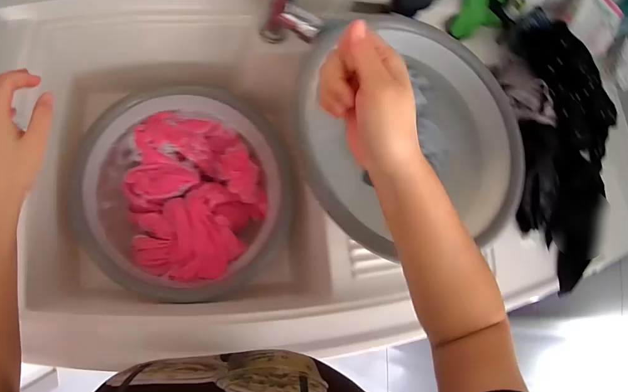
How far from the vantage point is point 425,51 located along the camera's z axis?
29.20 inches

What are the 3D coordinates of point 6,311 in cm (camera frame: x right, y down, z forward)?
(-27.1, 11.9, 25.9)

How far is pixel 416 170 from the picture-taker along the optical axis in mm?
295

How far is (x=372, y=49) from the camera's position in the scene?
0.27 meters

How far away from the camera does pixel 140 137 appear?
64.3cm

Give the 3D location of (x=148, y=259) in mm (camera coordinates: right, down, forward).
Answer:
(-279, 116, 615)

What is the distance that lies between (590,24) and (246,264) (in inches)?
39.29

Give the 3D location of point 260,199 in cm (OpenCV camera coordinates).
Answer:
(-9.4, 0.7, 68.5)

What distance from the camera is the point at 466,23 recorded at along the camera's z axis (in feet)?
2.35

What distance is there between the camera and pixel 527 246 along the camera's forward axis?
2.139 ft

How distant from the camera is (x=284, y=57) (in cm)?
63.2

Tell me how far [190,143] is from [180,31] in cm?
20.3

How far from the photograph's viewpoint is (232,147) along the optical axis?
26.73 inches

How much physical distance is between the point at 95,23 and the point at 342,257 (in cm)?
56.1

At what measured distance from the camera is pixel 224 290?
24.36 inches
